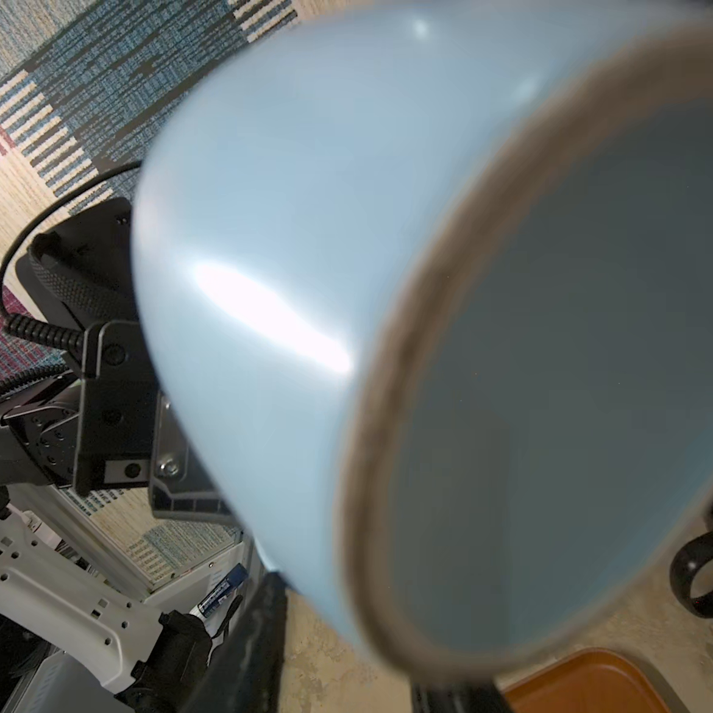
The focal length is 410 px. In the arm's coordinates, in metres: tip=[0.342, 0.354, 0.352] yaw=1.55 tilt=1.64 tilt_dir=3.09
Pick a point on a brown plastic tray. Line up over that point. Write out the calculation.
Brown plastic tray: pixel (592, 691)
Going straight down, the gripper lands: below the picture
Gap right in the picture ≈ 0.038 m
Gap up in the picture ≈ 0.137 m
Picture right, in the arm's axes = (cos(yaw), sin(yaw)) = (cos(1.55), sin(1.55)) = (0.021, 1.000)
Picture up, in the arm's axes = (-sin(yaw), cos(yaw)) = (-1.000, 0.021)
Move = gap right × picture right + gap up × picture up = 0.038 × (0.021, 1.000) + 0.137 × (-1.000, 0.021) = (-0.136, 0.041) m
New position = tip + move = (0.342, 0.354) + (-0.136, 0.041) = (0.206, 0.395) m
Distance to move = √((-0.136)² + 0.041²) = 0.142 m
Already lined up (within 0.02 m)? 0.142 ≥ 0.02, so no
